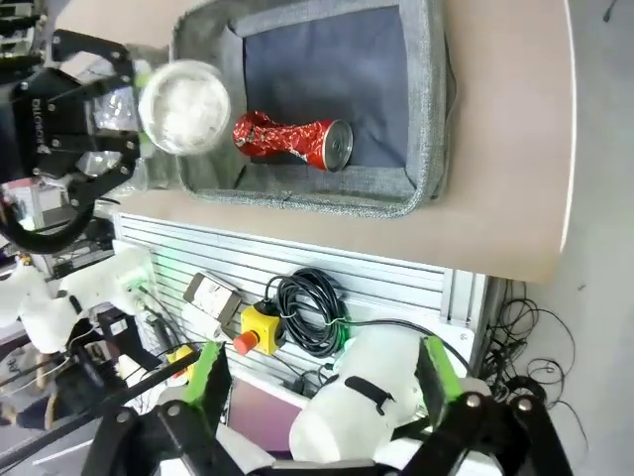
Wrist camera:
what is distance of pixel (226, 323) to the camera 730 millimetres
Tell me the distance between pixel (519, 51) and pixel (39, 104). 371 millimetres
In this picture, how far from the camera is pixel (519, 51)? 244 millimetres
